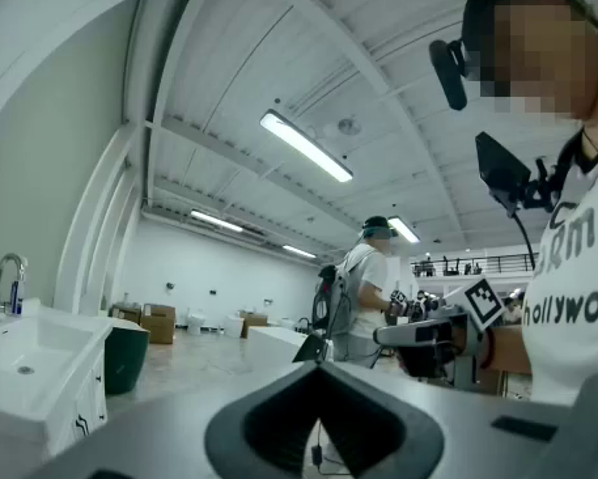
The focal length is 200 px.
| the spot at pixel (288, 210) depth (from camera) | 3.81 m |
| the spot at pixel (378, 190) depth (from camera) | 2.75 m |
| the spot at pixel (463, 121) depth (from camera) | 1.36 m |
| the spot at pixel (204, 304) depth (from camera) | 4.29 m |
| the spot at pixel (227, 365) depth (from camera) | 2.37 m |
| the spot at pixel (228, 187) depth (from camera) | 3.31 m |
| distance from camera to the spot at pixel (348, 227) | 3.67 m |
